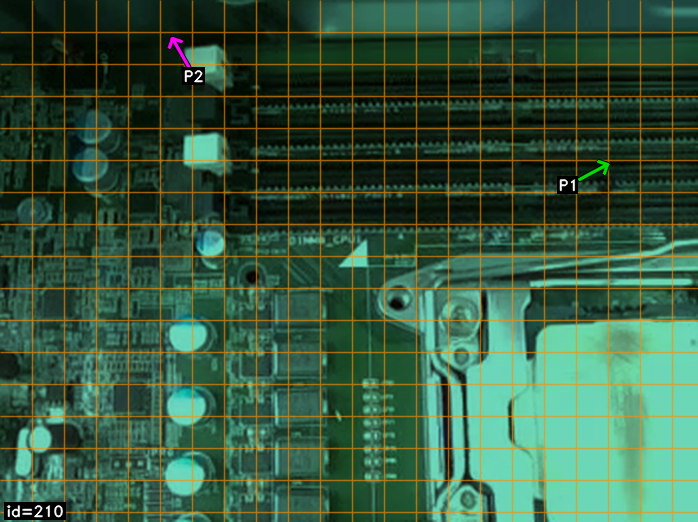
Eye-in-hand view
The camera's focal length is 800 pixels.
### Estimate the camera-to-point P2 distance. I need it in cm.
18.7 centimeters

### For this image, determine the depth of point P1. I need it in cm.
17.9 centimeters

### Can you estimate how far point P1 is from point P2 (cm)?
10.5 centimeters

